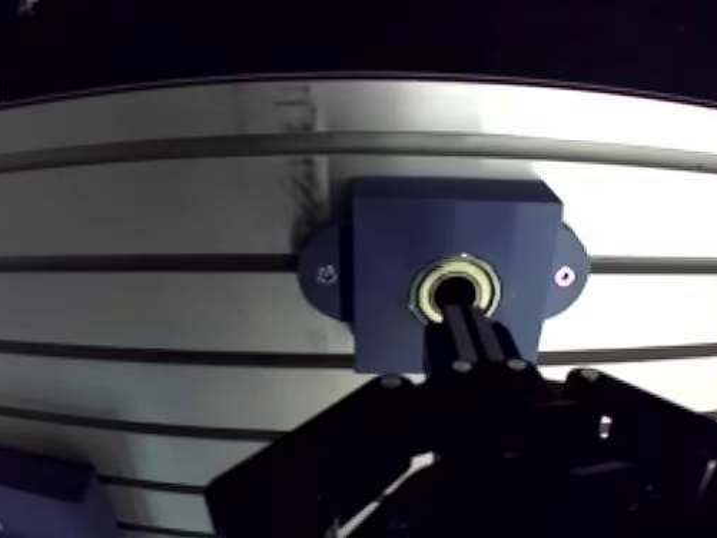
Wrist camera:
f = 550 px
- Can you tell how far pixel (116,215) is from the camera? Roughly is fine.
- Close to 21 centimetres.
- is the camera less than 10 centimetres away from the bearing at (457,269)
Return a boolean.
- false
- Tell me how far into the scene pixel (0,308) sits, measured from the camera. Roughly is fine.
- I'd say 24 centimetres.
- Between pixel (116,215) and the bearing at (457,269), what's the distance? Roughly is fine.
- approx 14 centimetres
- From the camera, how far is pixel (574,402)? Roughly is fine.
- 11 centimetres or so.
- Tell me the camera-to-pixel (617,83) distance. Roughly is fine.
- That's 19 centimetres.
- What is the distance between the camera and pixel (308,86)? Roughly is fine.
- About 19 centimetres.
